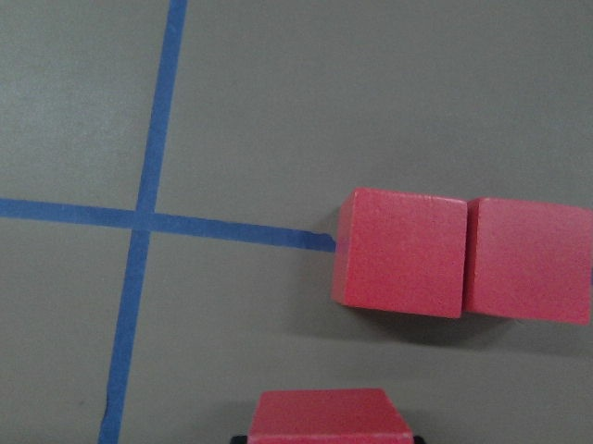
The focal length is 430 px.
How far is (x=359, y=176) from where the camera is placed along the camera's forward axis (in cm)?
23.5

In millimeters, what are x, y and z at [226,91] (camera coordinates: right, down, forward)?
(-39, -74, 239)

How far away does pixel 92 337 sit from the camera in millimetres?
221

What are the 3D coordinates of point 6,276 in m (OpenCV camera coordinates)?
(-0.151, 0.027, 0.223)

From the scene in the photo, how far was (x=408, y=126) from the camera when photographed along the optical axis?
0.786 ft

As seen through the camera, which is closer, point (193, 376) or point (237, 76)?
point (193, 376)

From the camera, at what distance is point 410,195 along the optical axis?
0.184m

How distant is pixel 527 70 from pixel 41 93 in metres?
0.273

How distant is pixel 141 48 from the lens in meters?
0.241

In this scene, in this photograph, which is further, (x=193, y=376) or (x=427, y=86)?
(x=427, y=86)

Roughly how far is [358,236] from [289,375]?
88 mm

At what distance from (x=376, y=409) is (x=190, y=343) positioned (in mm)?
105

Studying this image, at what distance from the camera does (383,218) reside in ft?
0.598

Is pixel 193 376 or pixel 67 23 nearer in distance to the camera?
pixel 193 376

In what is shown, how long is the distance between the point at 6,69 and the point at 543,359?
0.330 meters

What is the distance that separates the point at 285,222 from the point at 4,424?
0.574 ft

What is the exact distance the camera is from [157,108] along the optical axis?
23.7 cm

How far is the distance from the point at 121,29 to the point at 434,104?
0.181 m

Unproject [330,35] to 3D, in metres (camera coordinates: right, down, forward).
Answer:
(0.019, -0.107, 0.245)

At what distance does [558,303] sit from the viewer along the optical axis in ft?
0.586

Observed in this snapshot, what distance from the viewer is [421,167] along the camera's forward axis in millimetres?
237
